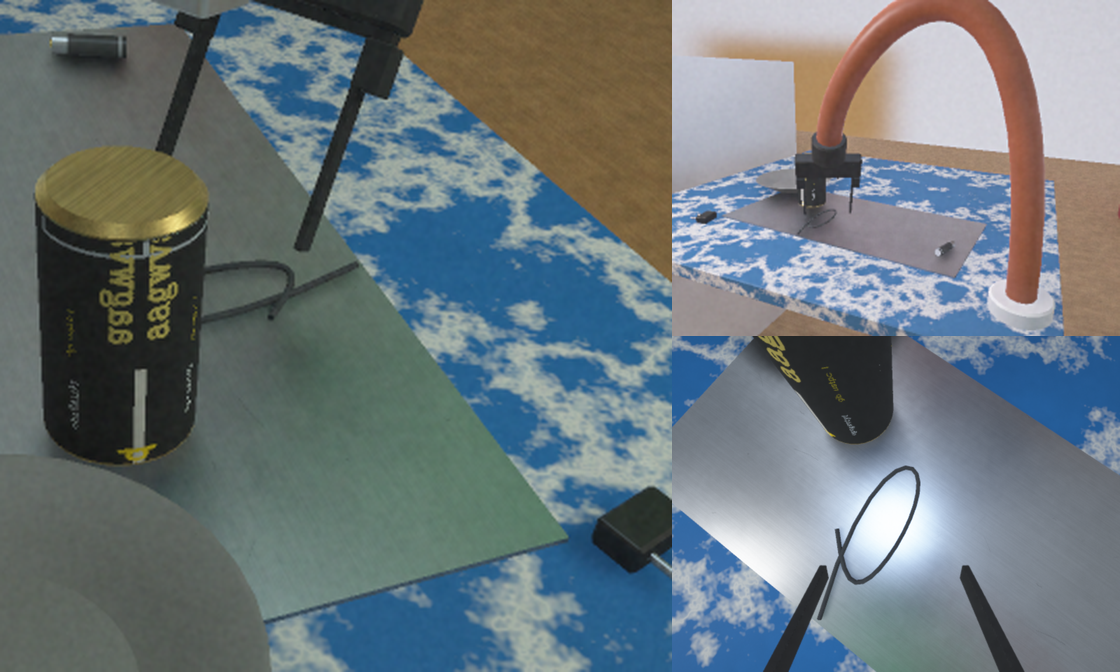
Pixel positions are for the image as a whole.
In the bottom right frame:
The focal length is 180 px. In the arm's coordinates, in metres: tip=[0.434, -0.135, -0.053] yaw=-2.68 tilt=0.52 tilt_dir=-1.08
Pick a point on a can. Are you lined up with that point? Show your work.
Can: pixel (838, 381)
Spot straight below the gripper: (895, 562)
Offset right in the image ≈ -0.026 m
Offset up in the image ≈ 0.100 m
Image right, in the arm's axes = (cos(yaw), sin(yaw)) = (cos(-2.68), sin(-2.68)) = (-0.895, -0.445)
Image up, in the arm's axes = (-sin(yaw), cos(yaw)) = (0.445, -0.895)
Move = offset right × image right + offset up × image up = -0.026 × (-0.895, -0.445) + 0.100 × (0.445, -0.895) = (0.068, -0.078) m
New position = tip + move = (0.434, -0.135) + (0.068, -0.078) = (0.502, -0.213) m
Distance to move = √(0.068² + (-0.078)²) = 0.103 m
Lined up (within 0.02 m)? 0.103 ≥ 0.02, so no
